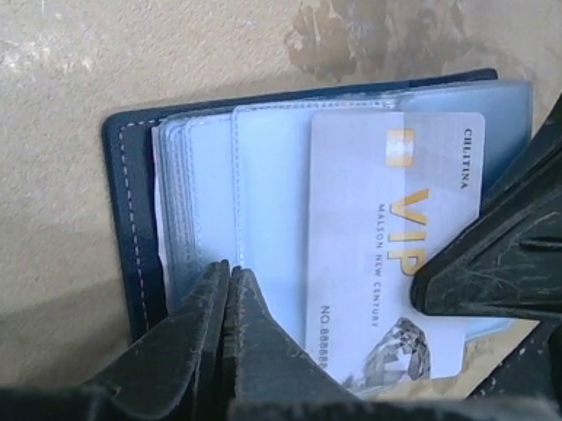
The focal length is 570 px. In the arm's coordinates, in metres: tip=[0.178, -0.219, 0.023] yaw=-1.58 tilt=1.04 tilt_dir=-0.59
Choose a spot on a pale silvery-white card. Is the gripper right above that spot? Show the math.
Pale silvery-white card: pixel (393, 181)
Going straight down, the gripper lands at: (194, 271)
Gap right in the picture ≈ 0.048 m
Gap up in the picture ≈ 0.025 m
Picture right, in the arm's axes = (cos(yaw), sin(yaw)) = (cos(-1.58), sin(-1.58)) = (-0.009, -1.000)
Picture up, in the arm's axes = (-sin(yaw), cos(yaw)) = (1.000, -0.009)
Move = gap right × picture right + gap up × picture up = 0.048 × (-0.009, -1.000) + 0.025 × (1.000, -0.009) = (0.025, -0.048) m
New position = tip + move = (0.178, -0.219) + (0.025, -0.048) = (0.203, -0.267) m
Length of the move = √(0.025² + (-0.048)²) = 0.054 m
Lined up (within 0.02 m)? 0.054 ≥ 0.02, so no
